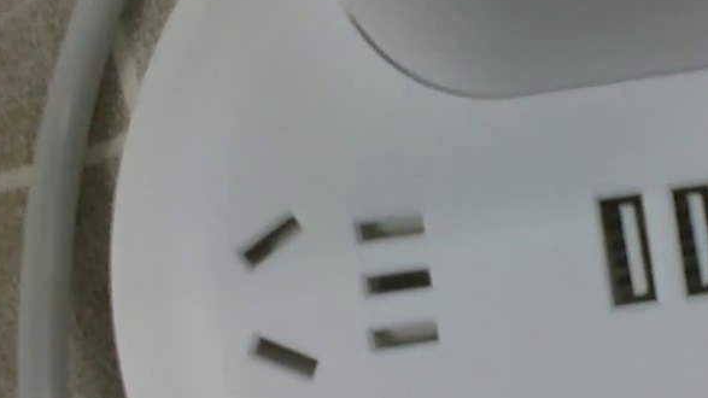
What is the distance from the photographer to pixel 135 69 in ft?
0.542

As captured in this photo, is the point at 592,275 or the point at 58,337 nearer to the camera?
the point at 592,275

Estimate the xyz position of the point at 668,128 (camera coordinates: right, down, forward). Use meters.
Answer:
(0.036, -0.008, 0.123)

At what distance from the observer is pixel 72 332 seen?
0.162 meters

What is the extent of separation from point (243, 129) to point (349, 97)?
0.013 metres

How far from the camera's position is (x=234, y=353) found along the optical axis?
0.130 meters

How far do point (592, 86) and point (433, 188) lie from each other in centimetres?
2.2

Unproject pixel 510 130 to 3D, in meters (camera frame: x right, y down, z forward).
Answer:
(0.018, -0.008, 0.126)

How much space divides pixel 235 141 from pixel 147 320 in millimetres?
24

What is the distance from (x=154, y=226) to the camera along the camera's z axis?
135mm

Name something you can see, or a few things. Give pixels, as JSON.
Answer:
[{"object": "white cord", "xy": [51, 252]}]

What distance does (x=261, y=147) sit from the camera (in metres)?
0.131

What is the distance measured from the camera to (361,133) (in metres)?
0.129

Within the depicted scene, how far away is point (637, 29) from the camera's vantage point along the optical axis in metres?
0.100

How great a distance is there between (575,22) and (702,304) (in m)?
0.043

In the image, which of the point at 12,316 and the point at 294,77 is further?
the point at 12,316

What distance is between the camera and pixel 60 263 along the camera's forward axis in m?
0.159

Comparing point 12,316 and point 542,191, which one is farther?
point 12,316
